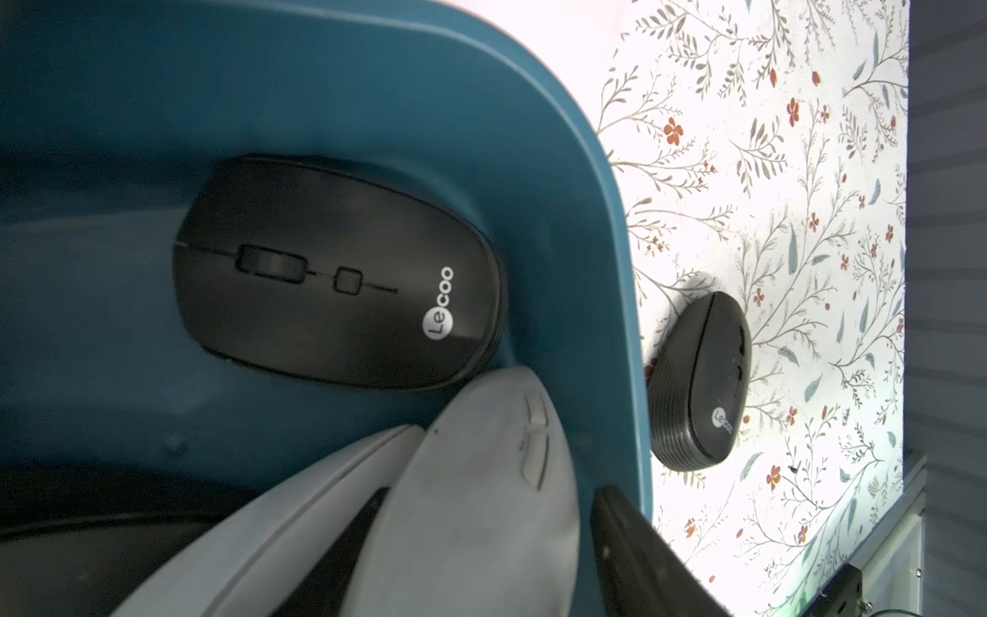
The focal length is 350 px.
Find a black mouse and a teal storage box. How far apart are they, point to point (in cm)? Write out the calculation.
Black mouse: at (337, 281), depth ≈ 9.1 cm
Teal storage box: at (272, 60), depth ≈ 6.4 cm
Difference across the image ≈ 3.6 cm
Depth difference = 9.1 − 6.4 = 2.7 cm
Total distance = √(difference across the image² + depth difference²) = √(3.6² + 2.7²) = 4.5 cm
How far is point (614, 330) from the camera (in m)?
0.091
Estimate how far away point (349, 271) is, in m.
0.092
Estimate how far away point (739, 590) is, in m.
0.249
